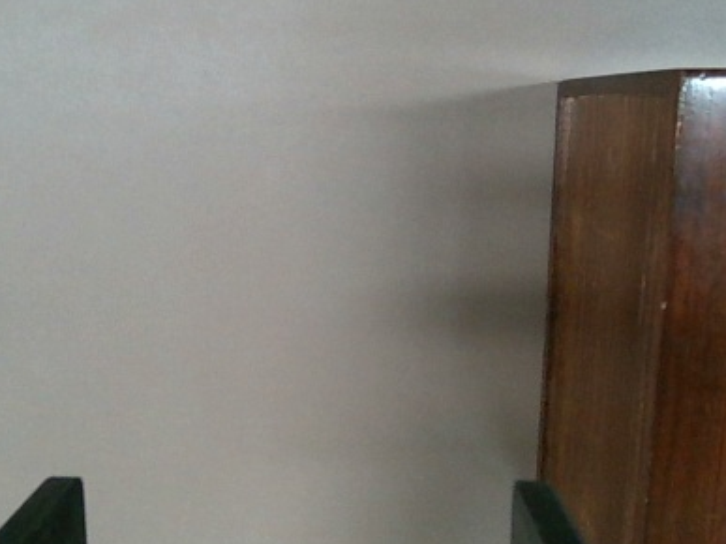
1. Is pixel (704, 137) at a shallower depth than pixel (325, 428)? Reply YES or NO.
YES
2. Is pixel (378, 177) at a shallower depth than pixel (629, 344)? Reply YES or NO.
NO
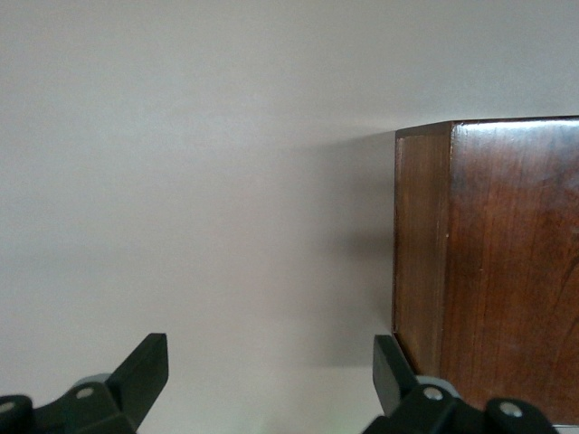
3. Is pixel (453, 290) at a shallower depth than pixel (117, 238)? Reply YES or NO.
YES
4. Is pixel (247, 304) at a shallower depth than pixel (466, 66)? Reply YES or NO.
NO
